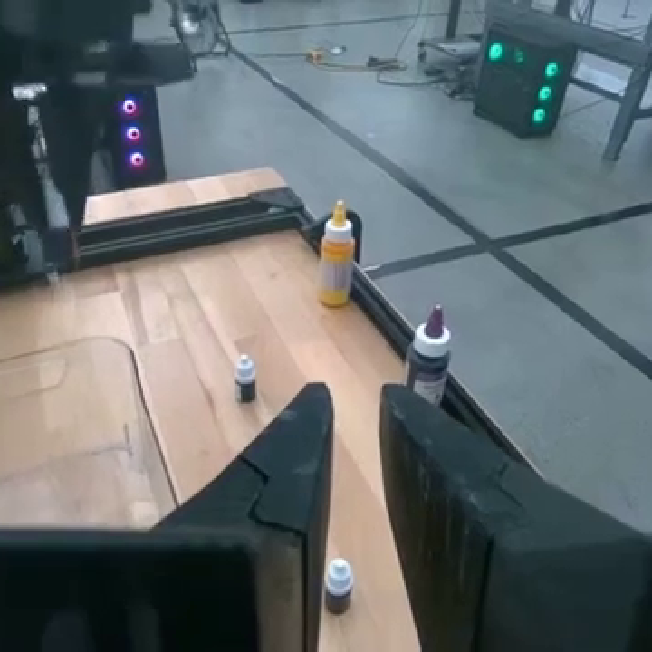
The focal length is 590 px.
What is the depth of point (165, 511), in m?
0.447
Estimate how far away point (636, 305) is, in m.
2.059
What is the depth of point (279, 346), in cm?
59.8
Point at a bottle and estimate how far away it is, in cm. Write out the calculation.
Location: (337, 247)
Opposite edges: (332, 307), (341, 202)
Apparent span = √((341 − 332)² + (307 − 202)²) = 105 px
Physical span ≈ 11.5 cm
Depth = focal length × physical span ÷ apparent span = 590 × 11.5 ÷ 105 = 64.6 cm
